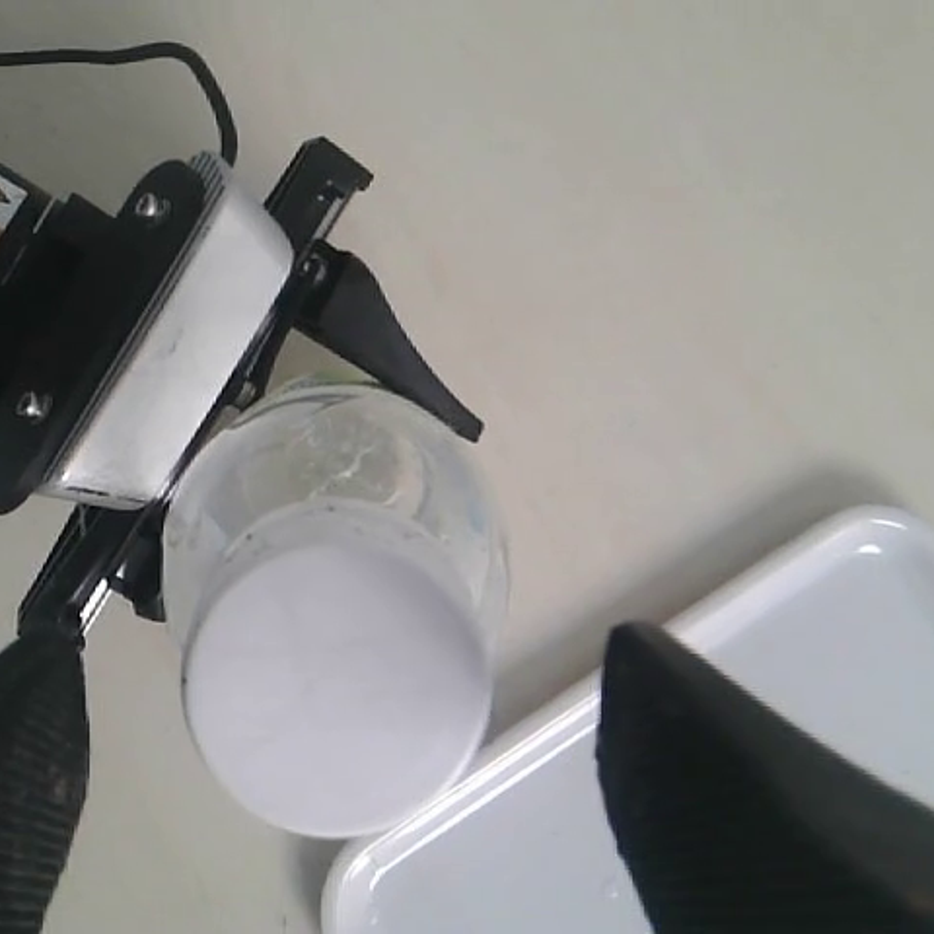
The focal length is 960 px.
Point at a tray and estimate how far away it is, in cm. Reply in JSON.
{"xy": [534, 857], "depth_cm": 33.4}
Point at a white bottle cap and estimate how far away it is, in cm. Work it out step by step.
Position in the image: (333, 687)
Endpoints: (216, 774), (451, 597)
Size in pixels = sqrt((451 - 216)**2 + (774 - 597)**2) = 294 px
True size ~ 3.5 cm
Depth = focal length * true size / size in pixels = 960 * 3.5 / 294 = 11.4 cm
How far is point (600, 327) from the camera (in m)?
0.355
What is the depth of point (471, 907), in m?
0.332
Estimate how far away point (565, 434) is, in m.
0.350
